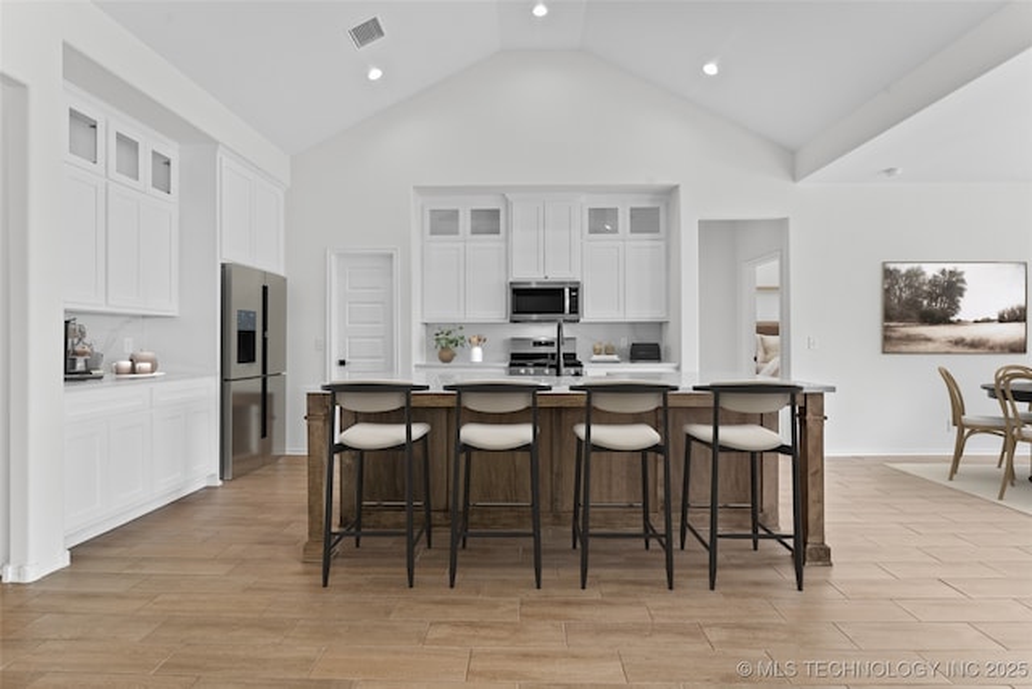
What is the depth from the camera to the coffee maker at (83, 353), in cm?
393.6
